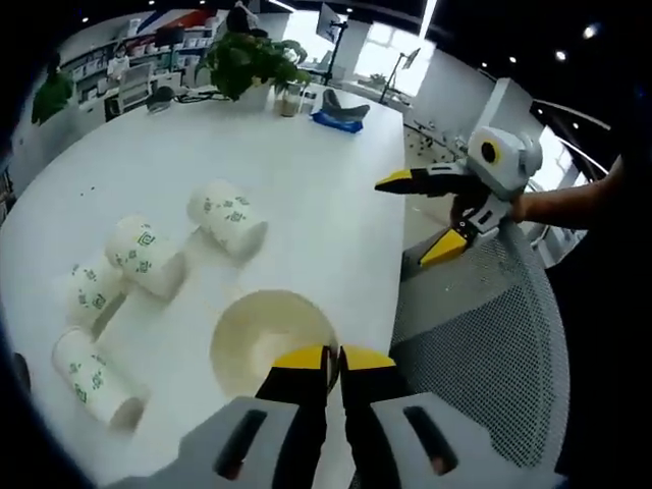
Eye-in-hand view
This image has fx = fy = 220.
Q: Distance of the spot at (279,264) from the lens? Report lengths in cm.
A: approx. 25.1 centimetres
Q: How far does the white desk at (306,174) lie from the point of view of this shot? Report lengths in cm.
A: approx. 39.7 centimetres
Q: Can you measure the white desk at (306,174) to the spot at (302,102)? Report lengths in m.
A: approx. 0.441 metres
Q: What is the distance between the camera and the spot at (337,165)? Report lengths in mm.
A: approx. 455 millimetres
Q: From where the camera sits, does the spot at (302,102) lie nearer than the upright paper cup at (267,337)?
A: no
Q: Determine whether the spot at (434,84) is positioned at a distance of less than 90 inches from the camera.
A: no
